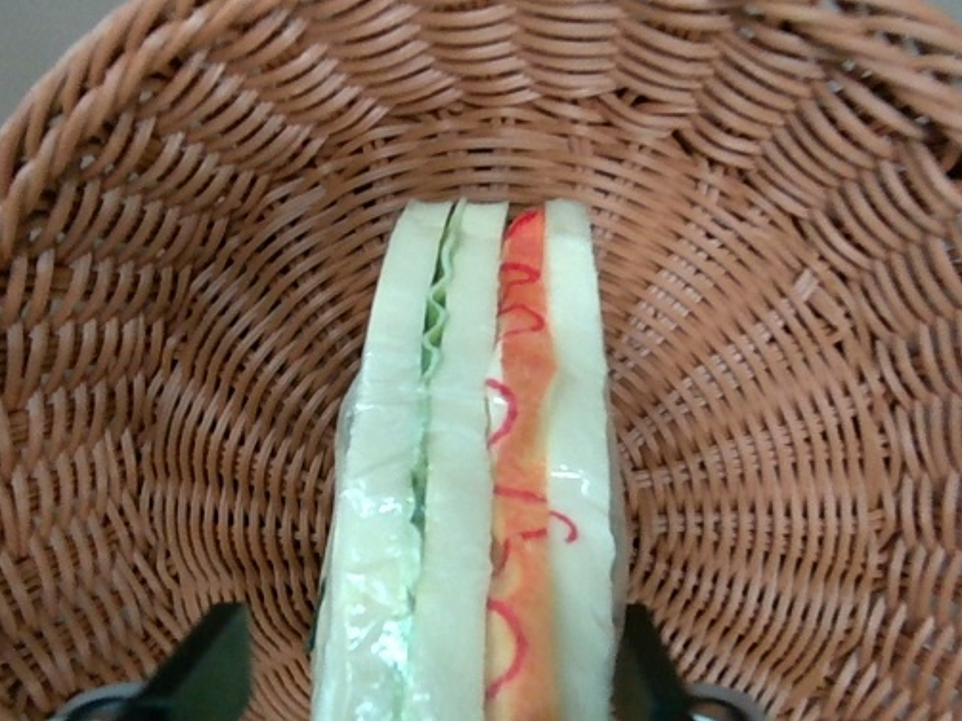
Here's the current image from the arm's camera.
<question>Specify the displacement of the fingertips to the basket seen at [125, 398], resolved along the gripper's left-right, up-down and forward-back axes. Roughly is fine. Reply in plain English.</question>
<answer>Using the gripper's own axes, the move from the fingertips to the basket seen at [125, 398] is 92 mm to the left, 41 mm up and 56 mm forward.</answer>
<question>What's the left/right, up/down, in/out move that gets the jaws onto the sandwich seen at [475, 492]? Roughly is fine. Reply in plain English.</question>
<answer>My fingers reach the sandwich seen at [475, 492] once I move 9 mm to the right, 38 mm up and 24 mm back.</answer>
